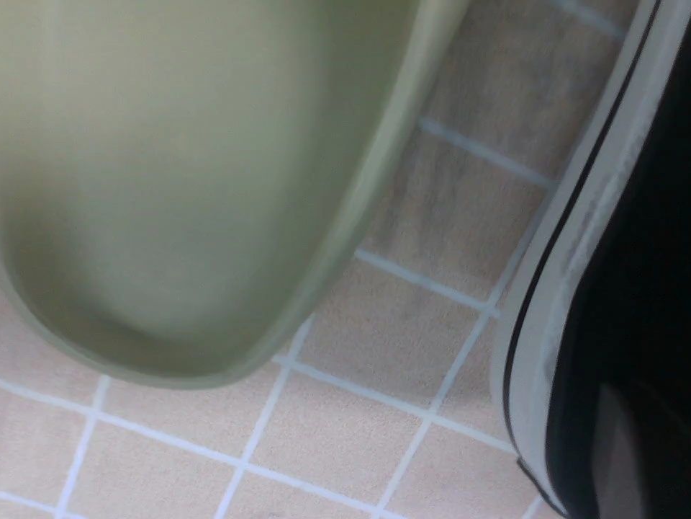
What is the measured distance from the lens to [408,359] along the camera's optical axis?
0.199 metres

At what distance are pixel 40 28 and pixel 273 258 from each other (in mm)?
69

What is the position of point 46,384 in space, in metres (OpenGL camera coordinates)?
(-0.089, -0.038, -0.203)

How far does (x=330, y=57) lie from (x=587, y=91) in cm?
7.1

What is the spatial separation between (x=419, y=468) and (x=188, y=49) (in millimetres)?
143

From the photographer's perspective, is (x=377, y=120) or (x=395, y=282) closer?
(x=377, y=120)

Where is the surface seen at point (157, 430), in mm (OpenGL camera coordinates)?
(-58, -53, -207)

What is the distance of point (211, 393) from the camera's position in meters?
0.203

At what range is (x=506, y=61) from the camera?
0.554 feet

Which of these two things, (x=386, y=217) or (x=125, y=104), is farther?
(x=386, y=217)

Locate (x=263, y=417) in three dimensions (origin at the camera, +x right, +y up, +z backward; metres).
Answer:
(-0.026, -0.049, -0.205)

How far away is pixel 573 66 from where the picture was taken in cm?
16.9

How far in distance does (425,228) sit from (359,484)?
3.52 inches

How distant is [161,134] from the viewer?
15.8 cm

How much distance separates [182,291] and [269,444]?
64mm

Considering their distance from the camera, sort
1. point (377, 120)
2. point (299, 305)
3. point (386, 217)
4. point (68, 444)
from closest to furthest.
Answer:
point (377, 120) < point (299, 305) < point (386, 217) < point (68, 444)

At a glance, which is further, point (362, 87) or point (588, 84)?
point (588, 84)

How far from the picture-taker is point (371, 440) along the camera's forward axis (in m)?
0.208

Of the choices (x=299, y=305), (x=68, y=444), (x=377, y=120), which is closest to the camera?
(x=377, y=120)

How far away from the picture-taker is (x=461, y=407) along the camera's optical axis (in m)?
0.204

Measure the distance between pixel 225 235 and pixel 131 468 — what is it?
0.305 ft

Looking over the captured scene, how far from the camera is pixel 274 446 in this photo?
0.209 metres

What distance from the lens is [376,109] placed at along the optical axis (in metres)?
0.136
